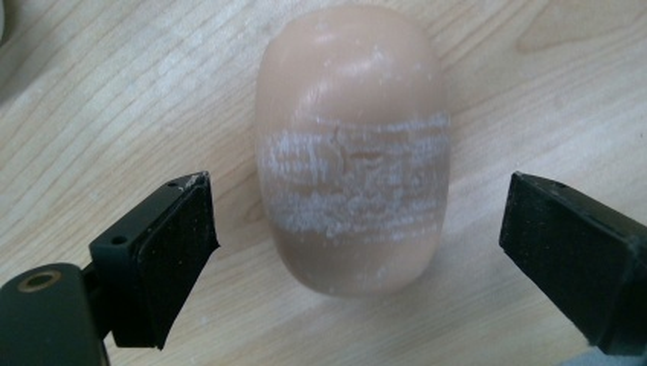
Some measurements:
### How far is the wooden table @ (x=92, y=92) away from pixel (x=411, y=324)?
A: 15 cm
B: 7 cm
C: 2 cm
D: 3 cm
A

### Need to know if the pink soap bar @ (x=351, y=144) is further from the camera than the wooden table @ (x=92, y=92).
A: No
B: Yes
A

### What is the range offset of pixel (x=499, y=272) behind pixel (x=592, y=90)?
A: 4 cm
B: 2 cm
B

